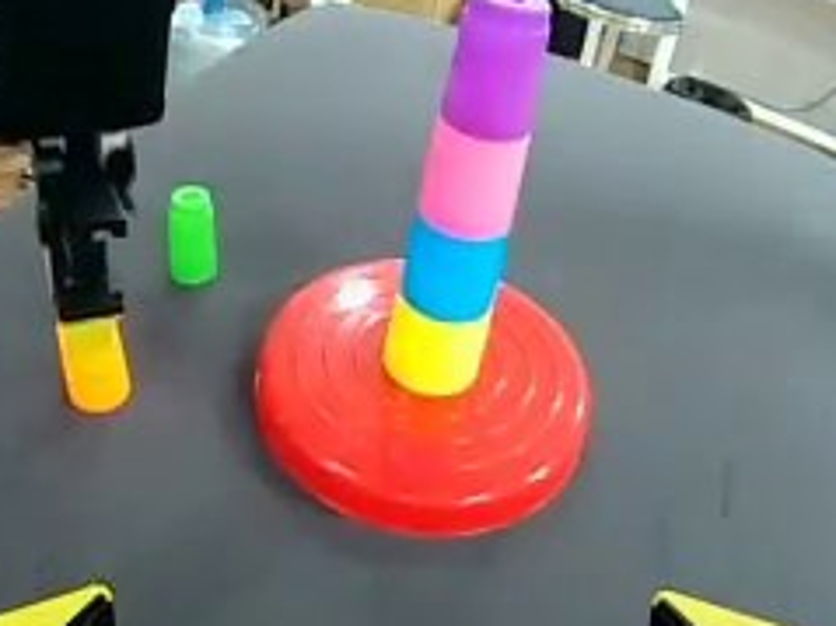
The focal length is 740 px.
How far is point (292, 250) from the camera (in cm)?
48.2
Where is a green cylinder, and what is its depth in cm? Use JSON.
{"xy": [190, 201], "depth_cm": 42.2}
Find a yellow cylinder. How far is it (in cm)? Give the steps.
Position in the image: (431, 358)
Opposite edges: (385, 341), (481, 361)
Apparent size = √((481 − 385)² + (361 − 341)²) = 98 px
True size ≈ 4.7 cm
Distance from the camera = focal length × true size ÷ apparent size = 740 × 4.7 ÷ 98 = 35.5 cm
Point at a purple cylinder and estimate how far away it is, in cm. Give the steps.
Position in the image: (491, 85)
Opposite edges: (457, 53), (542, 73)
Apparent size = √((542 − 457)² + (73 − 53)²) = 87 px
True size ≈ 3.3 cm
Distance from the camera = focal length × true size ÷ apparent size = 740 × 3.3 ÷ 87 = 28.1 cm
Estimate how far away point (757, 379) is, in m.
0.444
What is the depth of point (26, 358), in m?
0.379
